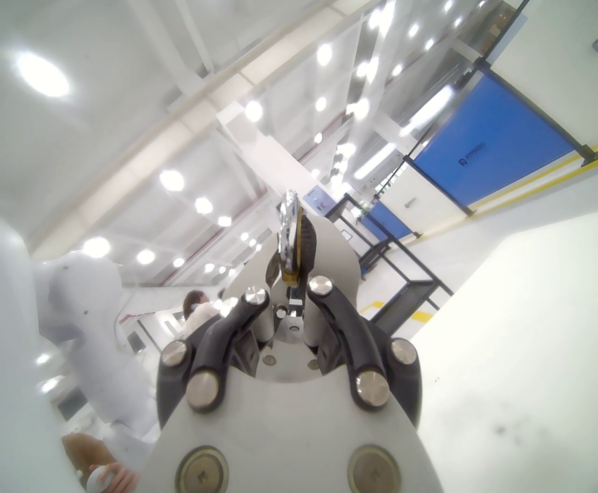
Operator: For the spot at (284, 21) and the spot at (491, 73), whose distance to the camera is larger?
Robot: The spot at (284, 21).
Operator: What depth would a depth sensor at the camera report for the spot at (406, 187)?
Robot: 2.96 m.
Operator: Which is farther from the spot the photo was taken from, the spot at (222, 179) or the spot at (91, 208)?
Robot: The spot at (222, 179).
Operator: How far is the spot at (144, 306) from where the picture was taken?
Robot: 4.81 m.
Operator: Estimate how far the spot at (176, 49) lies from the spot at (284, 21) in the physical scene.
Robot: 1.87 m.
